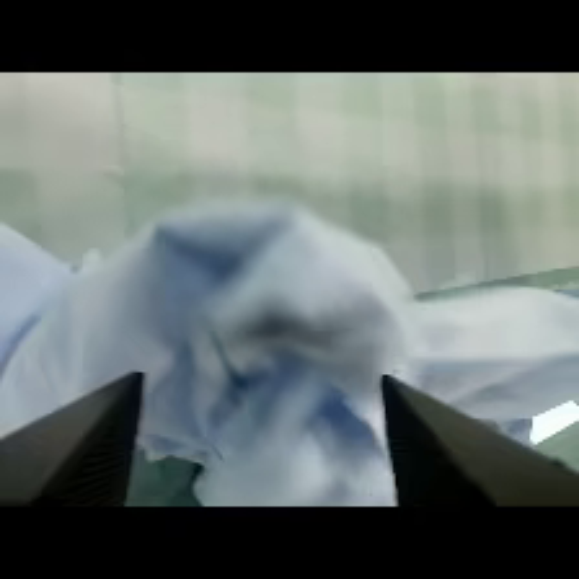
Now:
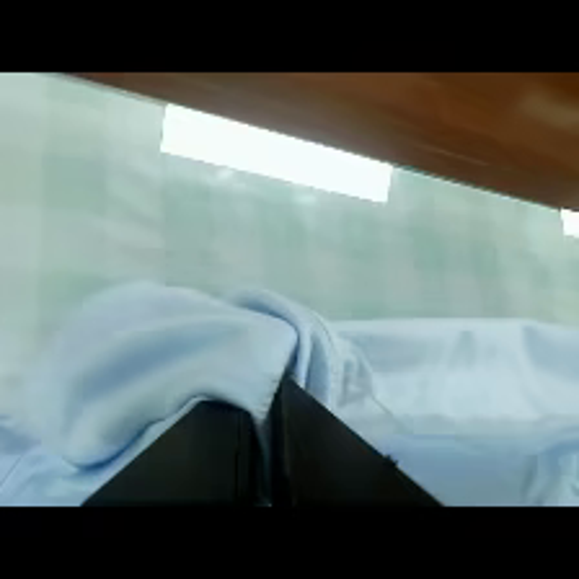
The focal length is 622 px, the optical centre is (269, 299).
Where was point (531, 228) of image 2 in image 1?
out of view
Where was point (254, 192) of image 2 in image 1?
out of view
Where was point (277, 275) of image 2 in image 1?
out of view
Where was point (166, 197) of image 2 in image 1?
out of view
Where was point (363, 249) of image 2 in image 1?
out of view
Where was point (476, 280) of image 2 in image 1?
out of view
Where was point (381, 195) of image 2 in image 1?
out of view
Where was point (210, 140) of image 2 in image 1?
out of view
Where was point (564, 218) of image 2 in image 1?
out of view
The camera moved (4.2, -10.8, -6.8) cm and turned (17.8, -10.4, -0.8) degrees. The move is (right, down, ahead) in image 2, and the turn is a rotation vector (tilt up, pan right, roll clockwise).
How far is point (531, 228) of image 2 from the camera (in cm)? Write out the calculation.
Match in image 1: out of view, so can't triangulate
Depth by eye ≈ 65.1 cm
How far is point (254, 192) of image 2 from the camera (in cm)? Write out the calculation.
Match in image 1: out of view, so can't triangulate
Depth by eye ≈ 47.6 cm
